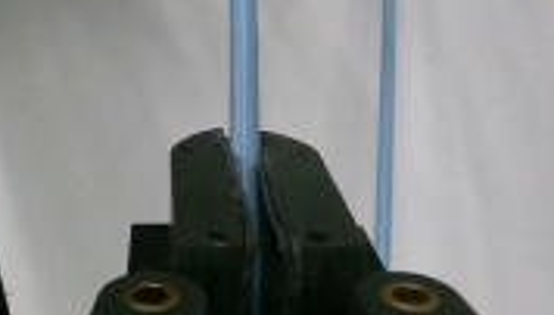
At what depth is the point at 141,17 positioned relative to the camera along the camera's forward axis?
0.896 feet

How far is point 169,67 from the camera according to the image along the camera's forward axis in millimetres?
260

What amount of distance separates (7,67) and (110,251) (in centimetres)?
10.0

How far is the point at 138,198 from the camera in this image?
0.781 feet

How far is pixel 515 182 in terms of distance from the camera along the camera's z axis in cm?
22.1

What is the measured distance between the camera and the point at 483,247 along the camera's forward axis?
0.21 meters

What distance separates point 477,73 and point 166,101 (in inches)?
4.32

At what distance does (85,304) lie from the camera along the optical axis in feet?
0.73

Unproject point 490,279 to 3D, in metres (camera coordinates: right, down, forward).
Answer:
(0.061, 0.035, 0.210)

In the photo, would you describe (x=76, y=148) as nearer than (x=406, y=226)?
No

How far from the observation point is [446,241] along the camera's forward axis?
21.6 centimetres

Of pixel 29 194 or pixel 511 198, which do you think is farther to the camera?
pixel 29 194

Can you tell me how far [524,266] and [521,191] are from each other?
0.078 ft

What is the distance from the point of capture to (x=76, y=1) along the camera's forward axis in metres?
0.28

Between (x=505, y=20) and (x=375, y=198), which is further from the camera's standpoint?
(x=505, y=20)

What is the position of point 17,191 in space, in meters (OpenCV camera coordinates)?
(-0.099, 0.013, 0.246)

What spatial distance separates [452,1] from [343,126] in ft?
0.20
